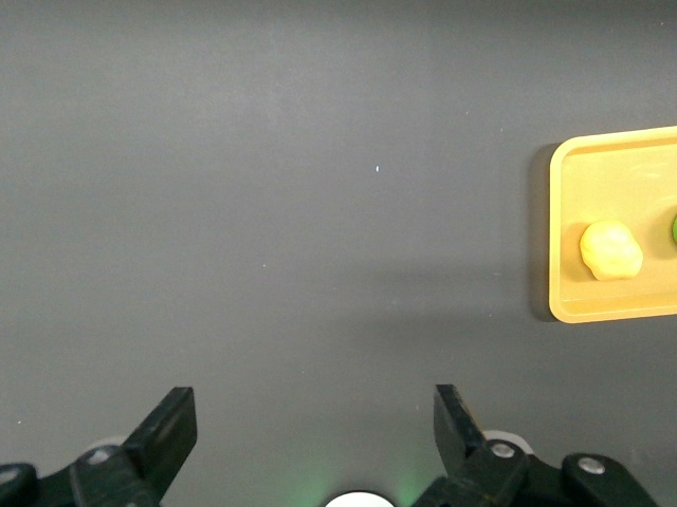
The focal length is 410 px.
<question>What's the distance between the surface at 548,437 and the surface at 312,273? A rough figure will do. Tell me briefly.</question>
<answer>~0.48 m</answer>
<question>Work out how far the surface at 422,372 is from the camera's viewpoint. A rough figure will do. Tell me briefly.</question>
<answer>Looks like 0.66 m.</answer>
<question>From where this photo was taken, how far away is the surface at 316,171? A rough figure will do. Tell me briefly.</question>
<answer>0.59 m.</answer>
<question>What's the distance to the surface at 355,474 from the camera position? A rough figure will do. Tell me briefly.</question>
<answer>About 0.70 m.</answer>
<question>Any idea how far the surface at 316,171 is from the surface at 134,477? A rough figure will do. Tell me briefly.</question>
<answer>0.53 m or so.</answer>
